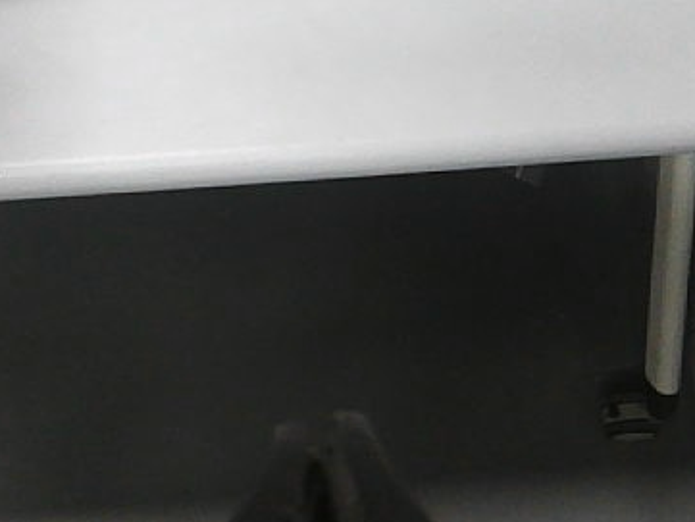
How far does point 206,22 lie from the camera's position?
1.404 feet

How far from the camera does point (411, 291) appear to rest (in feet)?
3.76

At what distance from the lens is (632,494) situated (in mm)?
1078

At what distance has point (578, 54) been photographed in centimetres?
42.7

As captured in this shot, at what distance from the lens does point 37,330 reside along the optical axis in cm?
111.3

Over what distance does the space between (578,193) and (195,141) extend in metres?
0.86

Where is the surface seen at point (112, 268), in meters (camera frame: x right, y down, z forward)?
(-0.283, 0.009, 1.134)

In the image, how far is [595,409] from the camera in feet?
3.64

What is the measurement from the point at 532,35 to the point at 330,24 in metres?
0.09

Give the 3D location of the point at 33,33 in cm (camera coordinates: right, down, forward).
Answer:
(-14.2, -10.3, 42.3)

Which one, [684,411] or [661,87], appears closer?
[661,87]

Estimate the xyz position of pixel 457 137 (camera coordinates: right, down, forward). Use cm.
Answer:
(4.7, -5.3, 41.1)

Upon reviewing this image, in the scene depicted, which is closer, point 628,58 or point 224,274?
point 628,58

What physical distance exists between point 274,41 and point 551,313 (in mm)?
788

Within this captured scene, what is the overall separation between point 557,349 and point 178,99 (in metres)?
0.81

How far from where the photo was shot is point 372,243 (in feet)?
3.81

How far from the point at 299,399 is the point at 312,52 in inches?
28.60

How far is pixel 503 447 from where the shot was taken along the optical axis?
1093mm

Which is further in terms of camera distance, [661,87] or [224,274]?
[224,274]

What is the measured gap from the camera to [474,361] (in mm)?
1124

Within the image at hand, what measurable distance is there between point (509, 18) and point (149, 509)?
794mm
